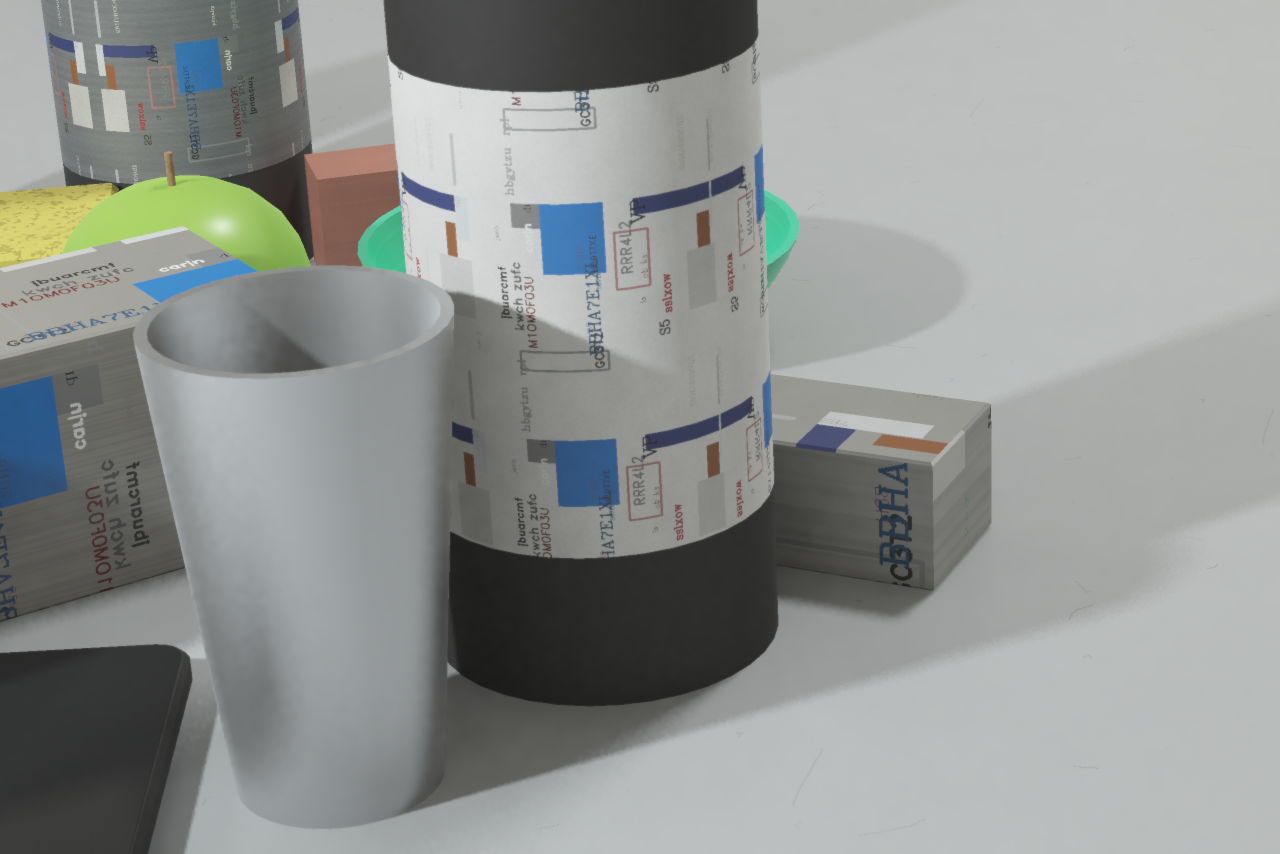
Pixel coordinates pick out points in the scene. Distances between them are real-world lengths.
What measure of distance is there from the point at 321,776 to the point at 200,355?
9.9cm

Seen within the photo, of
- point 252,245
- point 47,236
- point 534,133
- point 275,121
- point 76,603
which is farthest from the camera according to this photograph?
point 275,121

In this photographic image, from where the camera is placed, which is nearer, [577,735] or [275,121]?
[577,735]

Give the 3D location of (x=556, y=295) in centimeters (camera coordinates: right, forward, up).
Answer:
(-1.9, 65.2, 3.0)

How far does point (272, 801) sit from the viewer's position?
64.6cm

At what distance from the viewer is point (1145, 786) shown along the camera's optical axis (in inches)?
25.39

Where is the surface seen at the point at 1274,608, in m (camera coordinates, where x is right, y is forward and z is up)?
(0.162, 0.724, -0.046)

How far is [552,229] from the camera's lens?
0.65 m

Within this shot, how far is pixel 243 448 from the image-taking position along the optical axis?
0.60 m

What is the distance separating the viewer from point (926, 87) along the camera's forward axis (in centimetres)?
117.6

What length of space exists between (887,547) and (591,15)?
18.4 cm

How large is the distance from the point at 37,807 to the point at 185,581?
0.13 metres

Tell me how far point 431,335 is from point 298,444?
0.123 feet

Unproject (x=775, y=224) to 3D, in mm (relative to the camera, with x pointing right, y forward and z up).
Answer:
(44, 919, 66)

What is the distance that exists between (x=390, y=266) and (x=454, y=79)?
280 millimetres

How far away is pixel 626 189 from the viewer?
0.64 meters

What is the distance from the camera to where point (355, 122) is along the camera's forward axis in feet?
3.84

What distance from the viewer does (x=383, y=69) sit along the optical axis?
1.24 meters

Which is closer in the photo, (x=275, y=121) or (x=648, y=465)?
(x=648, y=465)

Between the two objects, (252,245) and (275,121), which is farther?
(275,121)

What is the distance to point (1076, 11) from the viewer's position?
4.190ft

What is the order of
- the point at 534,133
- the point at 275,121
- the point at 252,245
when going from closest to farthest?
the point at 534,133 < the point at 252,245 < the point at 275,121
